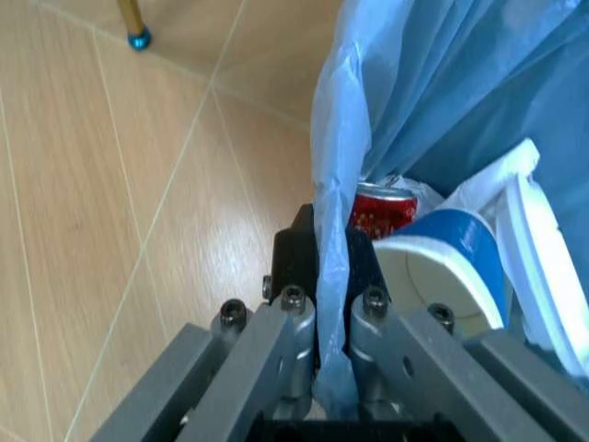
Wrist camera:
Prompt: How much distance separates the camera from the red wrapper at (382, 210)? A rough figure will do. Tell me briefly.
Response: 21cm from the camera.

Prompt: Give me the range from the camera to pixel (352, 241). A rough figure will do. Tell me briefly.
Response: The camera is 11cm from pixel (352, 241).

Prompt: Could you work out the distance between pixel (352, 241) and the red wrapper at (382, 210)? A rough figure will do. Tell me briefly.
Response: Somewhere around 10cm.

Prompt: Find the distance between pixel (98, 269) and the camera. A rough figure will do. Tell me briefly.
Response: 37cm or so.

